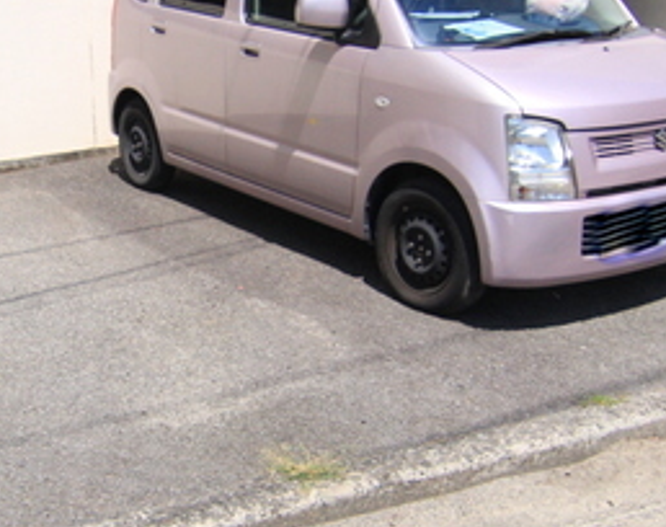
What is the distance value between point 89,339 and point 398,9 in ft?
7.63

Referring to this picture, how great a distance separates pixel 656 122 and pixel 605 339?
1092 millimetres

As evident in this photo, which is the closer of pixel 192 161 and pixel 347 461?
pixel 347 461

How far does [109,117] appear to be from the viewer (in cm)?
911

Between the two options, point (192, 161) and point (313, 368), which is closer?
point (313, 368)

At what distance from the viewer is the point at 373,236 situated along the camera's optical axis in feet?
20.5

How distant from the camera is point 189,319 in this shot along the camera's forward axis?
5906 mm

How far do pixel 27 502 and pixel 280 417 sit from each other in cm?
117

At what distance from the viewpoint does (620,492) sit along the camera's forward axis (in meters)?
4.38

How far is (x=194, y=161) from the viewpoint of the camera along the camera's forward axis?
7.56 m

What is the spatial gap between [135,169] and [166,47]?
1.16m

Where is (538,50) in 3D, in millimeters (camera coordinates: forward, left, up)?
(5854, -1040, 1081)

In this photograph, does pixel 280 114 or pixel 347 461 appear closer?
pixel 347 461

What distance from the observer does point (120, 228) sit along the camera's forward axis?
7.51m

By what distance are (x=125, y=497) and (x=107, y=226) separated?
147 inches

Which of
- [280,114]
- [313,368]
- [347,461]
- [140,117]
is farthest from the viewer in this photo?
[140,117]

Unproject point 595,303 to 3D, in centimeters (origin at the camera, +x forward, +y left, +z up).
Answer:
(619, -141, -22)

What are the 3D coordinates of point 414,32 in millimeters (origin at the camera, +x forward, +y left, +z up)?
(5907, -415, 1187)

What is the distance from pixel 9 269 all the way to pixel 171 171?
6.20 ft

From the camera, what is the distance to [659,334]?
227 inches

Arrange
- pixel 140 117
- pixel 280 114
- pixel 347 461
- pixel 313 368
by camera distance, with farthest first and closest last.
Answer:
pixel 140 117, pixel 280 114, pixel 313 368, pixel 347 461

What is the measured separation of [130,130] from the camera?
8376 mm

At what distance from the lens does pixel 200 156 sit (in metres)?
7.47
